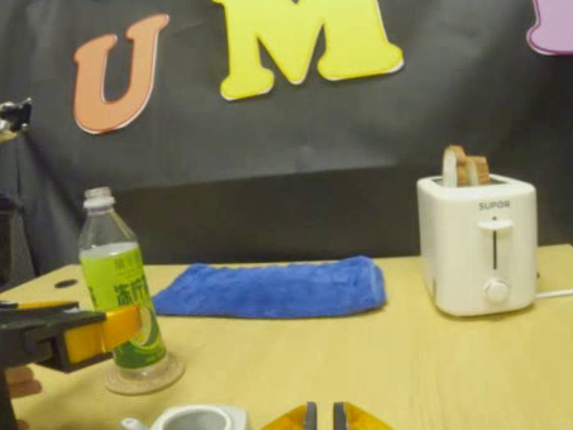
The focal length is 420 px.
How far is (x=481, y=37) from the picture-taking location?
1.769 feet

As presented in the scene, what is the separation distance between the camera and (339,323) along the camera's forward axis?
0.47 metres

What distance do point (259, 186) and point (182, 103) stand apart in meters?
0.28

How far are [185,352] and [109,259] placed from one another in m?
0.17

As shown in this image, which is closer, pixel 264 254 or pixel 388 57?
pixel 388 57

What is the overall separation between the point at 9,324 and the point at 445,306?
1.432 feet

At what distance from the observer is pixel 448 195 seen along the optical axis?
1.375 ft

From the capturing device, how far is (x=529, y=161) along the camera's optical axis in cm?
56.8

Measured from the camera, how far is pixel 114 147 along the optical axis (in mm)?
896

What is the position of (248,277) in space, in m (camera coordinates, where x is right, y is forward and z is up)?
(-0.061, 0.630, -0.111)

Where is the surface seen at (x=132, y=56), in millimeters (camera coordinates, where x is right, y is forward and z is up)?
(-386, 869, 438)

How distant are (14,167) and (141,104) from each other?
0.57 metres

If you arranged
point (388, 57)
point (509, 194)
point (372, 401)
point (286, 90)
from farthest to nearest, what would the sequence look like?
point (286, 90) → point (388, 57) → point (509, 194) → point (372, 401)

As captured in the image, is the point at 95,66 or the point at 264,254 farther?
the point at 95,66

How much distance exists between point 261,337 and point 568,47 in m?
0.65

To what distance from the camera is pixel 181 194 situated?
2.709 feet

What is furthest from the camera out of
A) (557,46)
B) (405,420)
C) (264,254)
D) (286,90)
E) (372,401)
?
(264,254)

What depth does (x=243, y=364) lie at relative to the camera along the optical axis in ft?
1.29

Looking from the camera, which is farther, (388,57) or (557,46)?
(388,57)

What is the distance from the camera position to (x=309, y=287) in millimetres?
567

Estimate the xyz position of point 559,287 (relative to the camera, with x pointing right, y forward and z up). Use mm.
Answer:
(368, 449, -110)

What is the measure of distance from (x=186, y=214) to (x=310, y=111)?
1.143 feet

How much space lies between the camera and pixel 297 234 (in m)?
0.75
